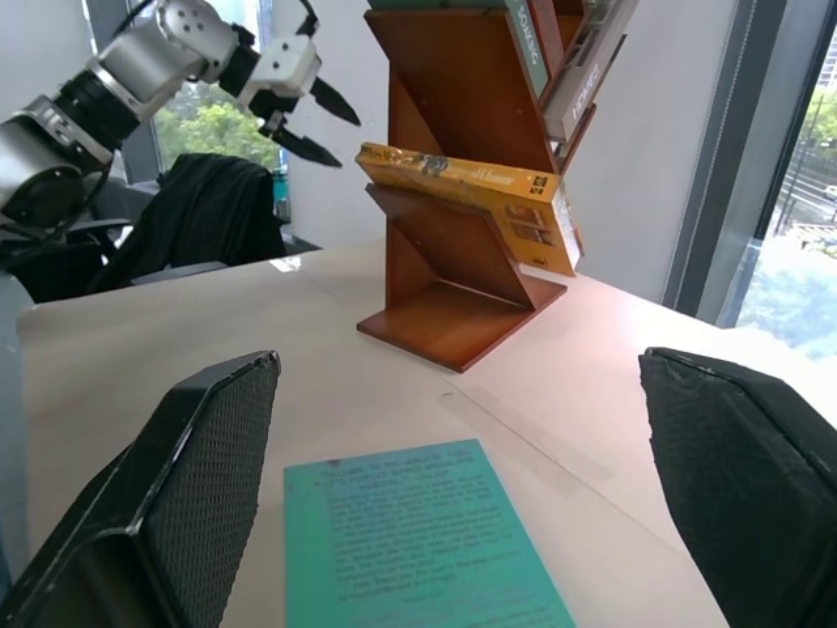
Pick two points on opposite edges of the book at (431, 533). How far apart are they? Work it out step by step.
Physical size ≈ 16.2 cm
Opposite edges: (285, 533), (526, 533)
Size in the image = 526 - 285 = 241 px
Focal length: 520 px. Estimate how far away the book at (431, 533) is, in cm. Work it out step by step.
Depth = focal length * physical size / size in the image = 520 * 16.2 / 241 = 35.0 cm
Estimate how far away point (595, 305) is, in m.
0.722
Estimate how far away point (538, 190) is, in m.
0.449
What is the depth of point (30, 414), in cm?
48.6
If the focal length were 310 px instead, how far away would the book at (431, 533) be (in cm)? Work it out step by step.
Depth = focal length * physical size / size in the image = 310 * 16.2 / 241 = 20.8 cm
